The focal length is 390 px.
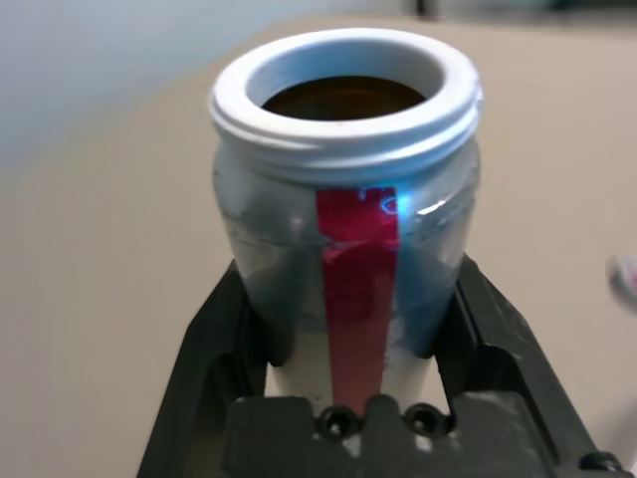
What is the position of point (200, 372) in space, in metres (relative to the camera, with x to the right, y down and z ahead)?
(-0.022, 0.025, 0.074)

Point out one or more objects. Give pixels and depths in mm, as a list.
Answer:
- silvery bottle (349,200): 63 mm

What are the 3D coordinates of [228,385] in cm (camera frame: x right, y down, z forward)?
(-1.9, 3.0, 8.1)

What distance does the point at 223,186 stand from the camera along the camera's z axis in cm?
7.2

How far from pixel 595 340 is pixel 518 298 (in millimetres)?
50

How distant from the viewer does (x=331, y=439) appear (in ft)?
0.19

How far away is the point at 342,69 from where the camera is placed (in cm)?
8.7

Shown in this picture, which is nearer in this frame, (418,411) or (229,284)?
(418,411)

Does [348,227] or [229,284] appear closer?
[348,227]

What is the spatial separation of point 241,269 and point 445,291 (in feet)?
0.14

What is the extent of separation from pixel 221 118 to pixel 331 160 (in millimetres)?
21

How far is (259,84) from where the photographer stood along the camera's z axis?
79mm

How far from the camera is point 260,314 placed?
0.295 feet

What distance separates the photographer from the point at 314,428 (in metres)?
0.06

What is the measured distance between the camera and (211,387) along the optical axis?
0.246 ft

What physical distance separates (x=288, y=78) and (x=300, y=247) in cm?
4.1

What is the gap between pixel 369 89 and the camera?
0.290 ft
